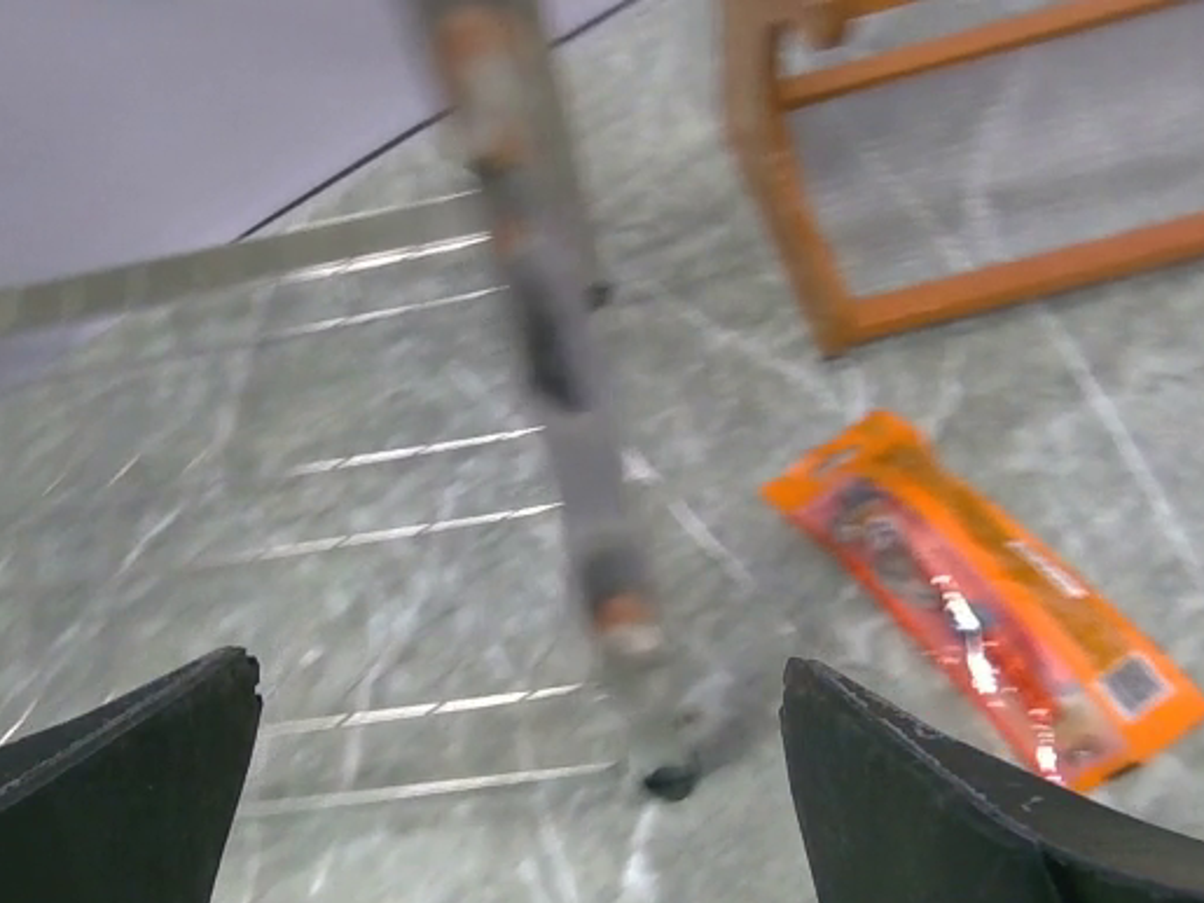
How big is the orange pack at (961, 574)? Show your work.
Physical size ≈ 18.1 cm
Endpoints: (830, 443), (1146, 759)
Size in the image = √((1146 − 830)² + (759 − 443)²) = 447 px
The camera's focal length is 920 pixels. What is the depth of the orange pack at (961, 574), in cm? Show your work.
Depth = focal length × physical size ÷ size in the image = 920 × 18.1 ÷ 447 = 37.3 cm
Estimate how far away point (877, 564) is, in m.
0.385
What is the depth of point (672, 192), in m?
0.520
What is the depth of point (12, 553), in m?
0.485
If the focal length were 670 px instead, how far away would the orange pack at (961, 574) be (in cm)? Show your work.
Depth = focal length × physical size ÷ size in the image = 670 × 18.1 ÷ 447 = 27.1 cm
